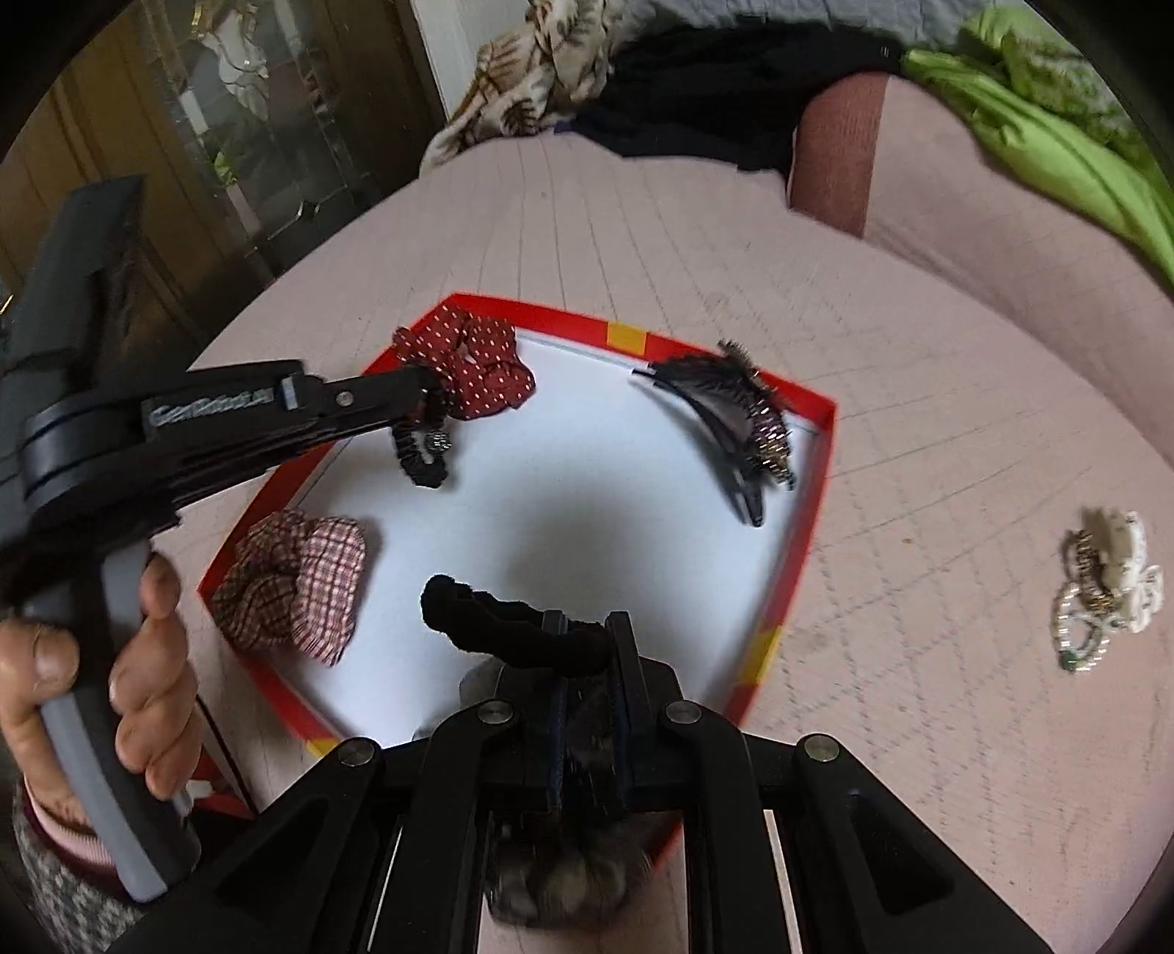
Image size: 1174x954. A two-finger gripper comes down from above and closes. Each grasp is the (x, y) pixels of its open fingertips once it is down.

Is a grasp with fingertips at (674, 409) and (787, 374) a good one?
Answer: No

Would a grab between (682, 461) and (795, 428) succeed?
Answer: Yes

